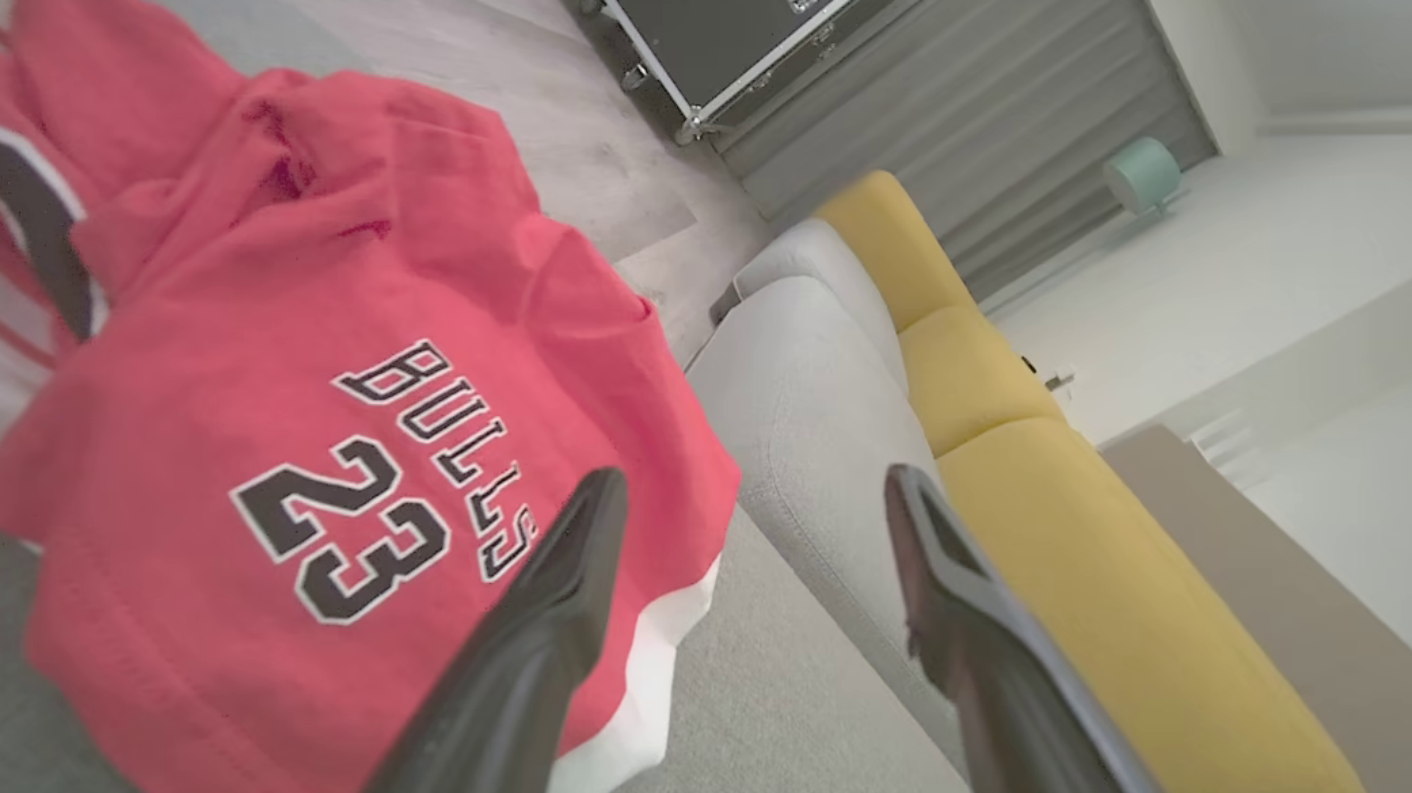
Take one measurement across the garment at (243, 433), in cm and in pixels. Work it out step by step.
Actual span ≈ 16.7 cm
Edge pixels: (28, 644), (521, 163)
Apparent span = √((521 - 28)² + (644 - 163)²) = 689 px
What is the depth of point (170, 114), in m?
0.145
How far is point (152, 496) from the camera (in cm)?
11.8
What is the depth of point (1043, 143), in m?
3.268
